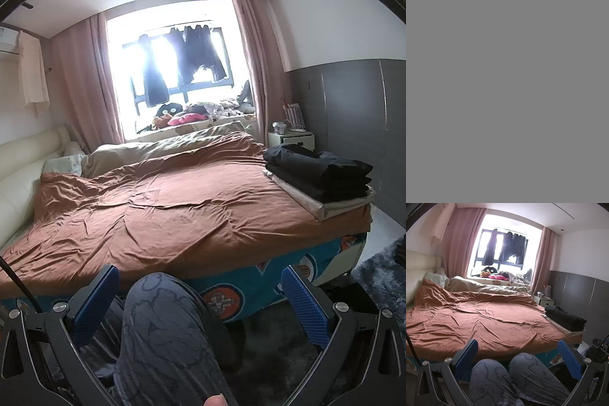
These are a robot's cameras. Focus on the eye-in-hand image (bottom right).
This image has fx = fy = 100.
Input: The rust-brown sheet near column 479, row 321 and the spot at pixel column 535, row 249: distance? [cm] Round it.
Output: approx. 238 cm
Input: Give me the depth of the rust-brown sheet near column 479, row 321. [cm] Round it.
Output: approx. 68 cm
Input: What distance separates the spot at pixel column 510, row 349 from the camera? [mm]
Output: approx. 448 mm
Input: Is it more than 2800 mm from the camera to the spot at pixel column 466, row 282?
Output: nope
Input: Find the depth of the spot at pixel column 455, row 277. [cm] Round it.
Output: approx. 135 cm
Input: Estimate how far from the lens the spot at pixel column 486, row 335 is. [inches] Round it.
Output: approx. 21 in
